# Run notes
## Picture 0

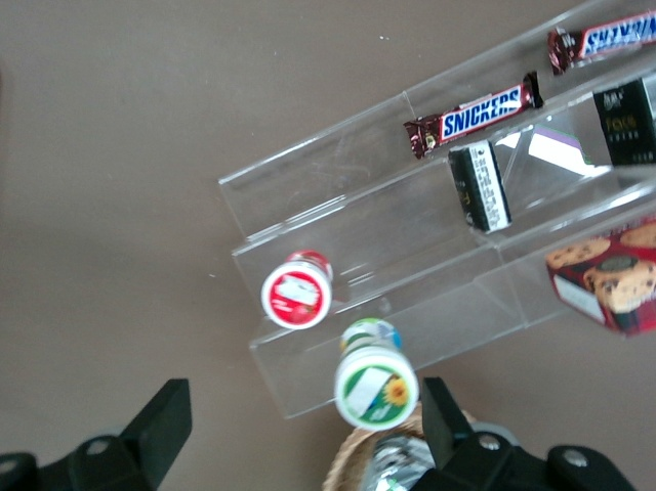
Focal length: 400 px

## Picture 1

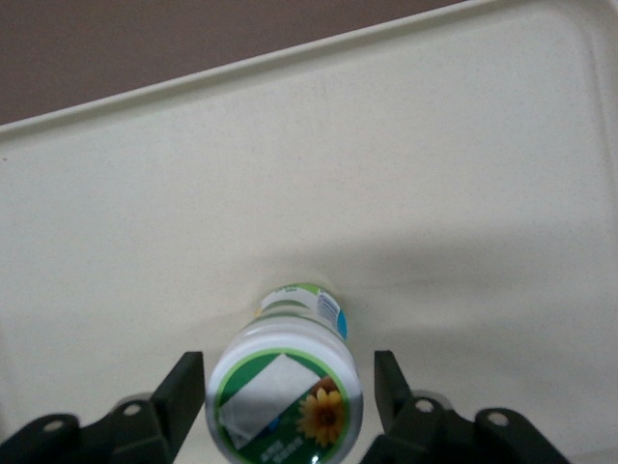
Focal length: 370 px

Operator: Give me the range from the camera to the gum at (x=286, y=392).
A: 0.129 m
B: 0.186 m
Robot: A: 0.129 m
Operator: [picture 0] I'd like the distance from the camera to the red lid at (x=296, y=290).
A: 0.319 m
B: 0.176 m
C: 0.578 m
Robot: A: 0.319 m
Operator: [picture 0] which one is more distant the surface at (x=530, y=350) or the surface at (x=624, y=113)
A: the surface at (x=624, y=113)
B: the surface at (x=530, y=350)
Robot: B: the surface at (x=530, y=350)
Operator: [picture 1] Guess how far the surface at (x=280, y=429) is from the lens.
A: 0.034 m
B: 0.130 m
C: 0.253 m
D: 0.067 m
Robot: B: 0.130 m
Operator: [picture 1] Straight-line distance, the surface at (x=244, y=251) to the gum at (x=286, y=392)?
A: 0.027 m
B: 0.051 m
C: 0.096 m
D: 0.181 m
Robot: C: 0.096 m
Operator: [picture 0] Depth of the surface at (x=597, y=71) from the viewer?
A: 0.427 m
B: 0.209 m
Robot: A: 0.427 m
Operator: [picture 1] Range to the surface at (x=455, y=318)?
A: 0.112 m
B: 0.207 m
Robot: B: 0.207 m
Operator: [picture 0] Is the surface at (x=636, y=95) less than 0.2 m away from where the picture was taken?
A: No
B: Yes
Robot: A: No
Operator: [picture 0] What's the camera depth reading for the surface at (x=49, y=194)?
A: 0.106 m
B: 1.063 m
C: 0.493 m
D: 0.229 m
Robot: C: 0.493 m
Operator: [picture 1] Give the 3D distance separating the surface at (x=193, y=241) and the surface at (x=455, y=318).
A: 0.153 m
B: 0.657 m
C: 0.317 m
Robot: A: 0.153 m
